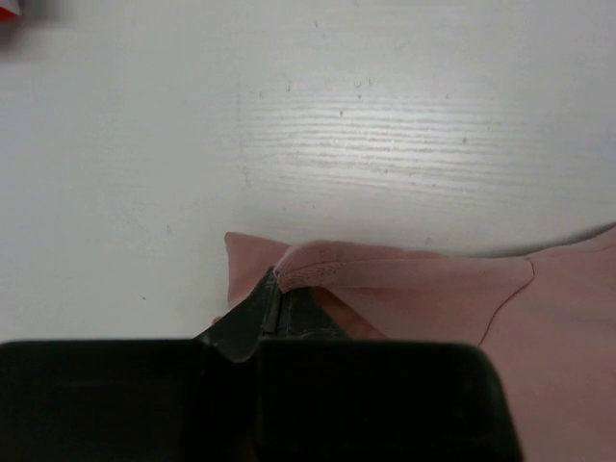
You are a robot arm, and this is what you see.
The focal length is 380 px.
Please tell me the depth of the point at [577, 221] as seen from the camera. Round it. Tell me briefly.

Around 0.21 metres.

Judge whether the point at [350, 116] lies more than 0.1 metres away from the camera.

Yes

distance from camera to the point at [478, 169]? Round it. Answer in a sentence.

The camera is 0.22 metres from the point at [478, 169].

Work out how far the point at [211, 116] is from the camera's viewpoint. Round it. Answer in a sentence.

The point at [211, 116] sits about 0.24 metres away.

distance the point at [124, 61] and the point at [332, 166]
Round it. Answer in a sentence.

It comes to 0.15 metres.

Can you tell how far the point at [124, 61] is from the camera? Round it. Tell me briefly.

0.24 metres or so.

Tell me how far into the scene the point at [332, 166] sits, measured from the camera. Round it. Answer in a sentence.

That's 0.23 metres.

